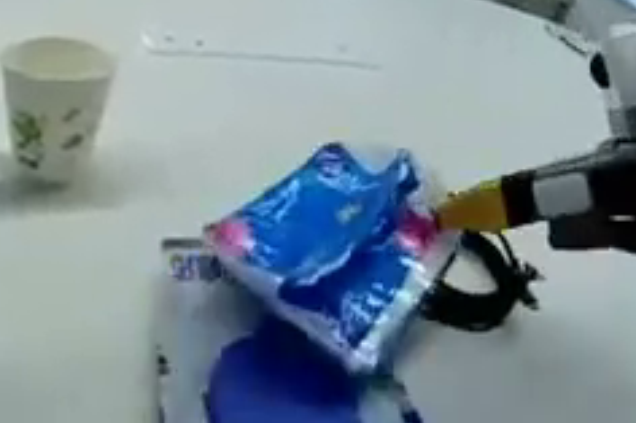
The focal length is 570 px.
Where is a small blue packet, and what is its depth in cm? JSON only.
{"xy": [343, 249], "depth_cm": 28.1}
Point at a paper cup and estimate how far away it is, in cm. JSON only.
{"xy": [49, 95], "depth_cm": 30.0}
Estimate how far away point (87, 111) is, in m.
0.321
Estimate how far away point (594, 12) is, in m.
2.161
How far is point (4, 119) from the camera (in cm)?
39.5
